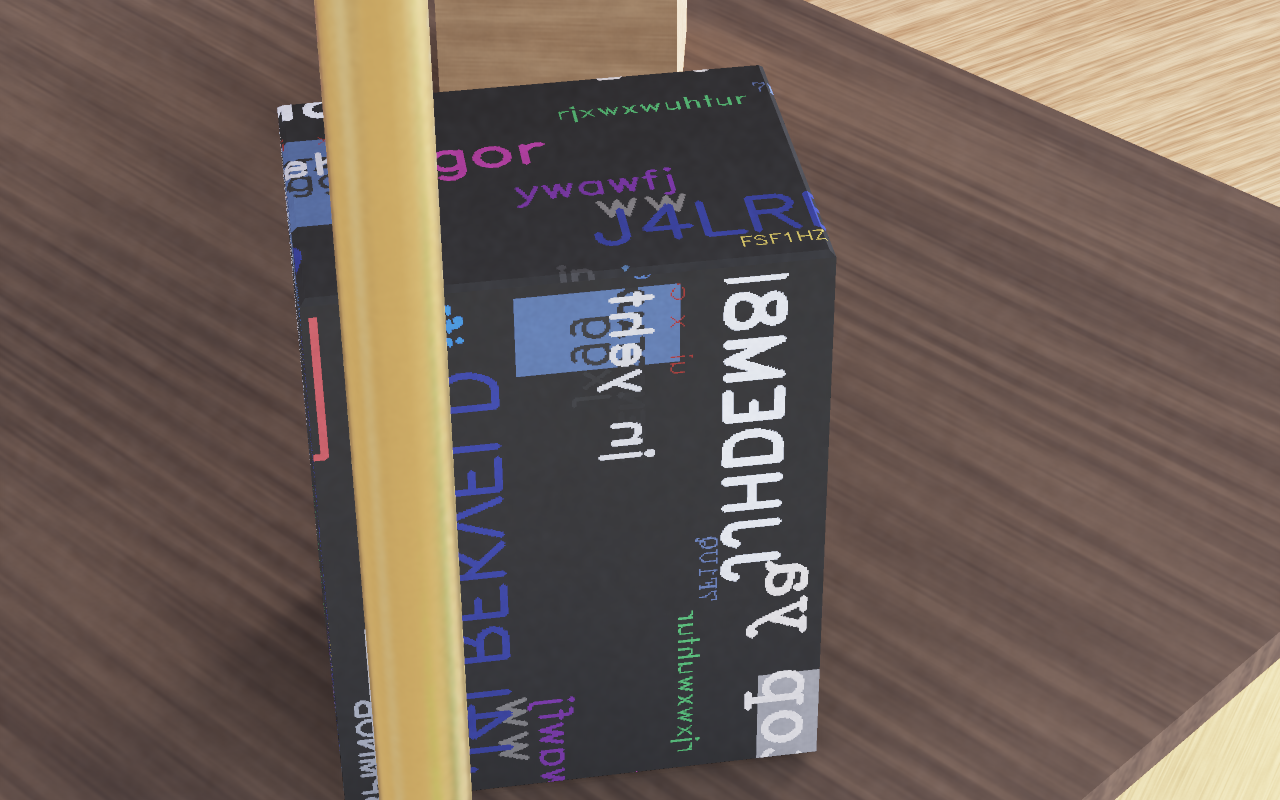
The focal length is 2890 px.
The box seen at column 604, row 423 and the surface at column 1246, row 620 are 0.12 m apart.
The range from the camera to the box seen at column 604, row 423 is 0.39 m.
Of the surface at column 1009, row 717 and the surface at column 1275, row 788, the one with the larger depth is the surface at column 1275, row 788.
